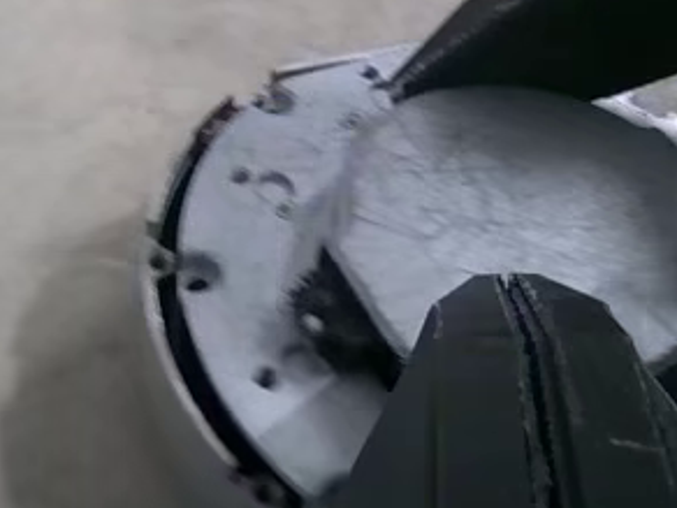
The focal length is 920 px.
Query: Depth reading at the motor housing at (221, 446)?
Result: approx. 10 centimetres
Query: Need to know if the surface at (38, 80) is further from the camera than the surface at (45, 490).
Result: yes
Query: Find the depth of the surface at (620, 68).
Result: approx. 14 centimetres
